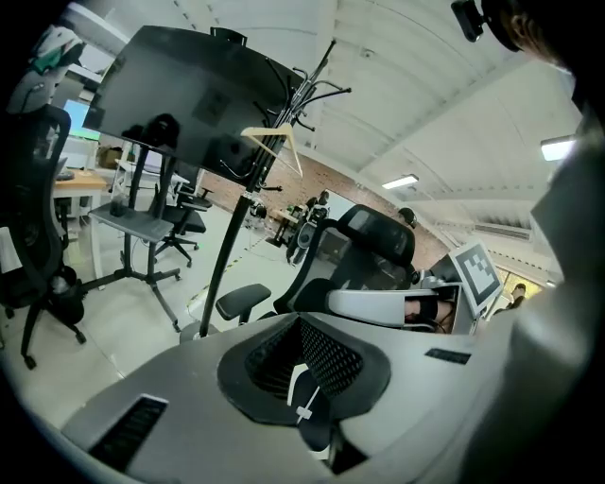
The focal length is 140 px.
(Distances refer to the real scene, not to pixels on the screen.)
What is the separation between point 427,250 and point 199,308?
244.96 inches

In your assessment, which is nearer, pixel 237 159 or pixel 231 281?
pixel 237 159

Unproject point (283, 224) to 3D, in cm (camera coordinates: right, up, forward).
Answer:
(-42.0, 34.2, 355.4)

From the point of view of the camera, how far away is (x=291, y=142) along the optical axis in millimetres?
512

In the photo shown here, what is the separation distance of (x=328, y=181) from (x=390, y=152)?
1946mm

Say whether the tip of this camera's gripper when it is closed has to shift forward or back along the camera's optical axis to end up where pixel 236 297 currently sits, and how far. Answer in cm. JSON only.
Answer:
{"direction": "forward", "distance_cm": 32.8}

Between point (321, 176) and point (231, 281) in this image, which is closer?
point (231, 281)

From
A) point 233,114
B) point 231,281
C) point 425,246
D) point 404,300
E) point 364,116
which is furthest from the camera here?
point 425,246

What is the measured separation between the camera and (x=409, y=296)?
0.338 feet

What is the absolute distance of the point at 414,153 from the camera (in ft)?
6.668

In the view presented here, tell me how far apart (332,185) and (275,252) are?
8.400 ft

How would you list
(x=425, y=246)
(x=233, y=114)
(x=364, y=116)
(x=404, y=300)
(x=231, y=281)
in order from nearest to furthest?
(x=404, y=300), (x=233, y=114), (x=231, y=281), (x=364, y=116), (x=425, y=246)

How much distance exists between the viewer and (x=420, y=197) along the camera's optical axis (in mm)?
3204

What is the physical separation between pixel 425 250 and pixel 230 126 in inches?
238.42

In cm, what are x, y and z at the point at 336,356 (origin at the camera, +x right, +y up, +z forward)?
(1.9, -6.4, 6.2)

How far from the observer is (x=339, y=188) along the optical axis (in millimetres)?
3964

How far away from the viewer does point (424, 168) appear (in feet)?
7.291

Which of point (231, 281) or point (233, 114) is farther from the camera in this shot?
point (231, 281)

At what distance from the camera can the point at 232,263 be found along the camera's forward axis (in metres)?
1.793

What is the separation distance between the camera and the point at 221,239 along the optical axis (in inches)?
89.62

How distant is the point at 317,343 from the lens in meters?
0.078

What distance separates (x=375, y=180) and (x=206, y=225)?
459.7 centimetres

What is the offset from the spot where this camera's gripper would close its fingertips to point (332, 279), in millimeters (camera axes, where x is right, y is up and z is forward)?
(144, -140, 532)

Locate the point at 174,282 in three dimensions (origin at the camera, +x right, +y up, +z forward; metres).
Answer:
(-1.114, -0.394, 0.996)

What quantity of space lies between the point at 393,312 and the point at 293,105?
2.246ft

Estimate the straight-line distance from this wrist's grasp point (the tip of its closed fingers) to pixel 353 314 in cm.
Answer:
4.5

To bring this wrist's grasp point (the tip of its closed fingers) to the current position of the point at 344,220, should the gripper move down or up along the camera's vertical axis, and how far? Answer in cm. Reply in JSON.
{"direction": "up", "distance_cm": 13.1}
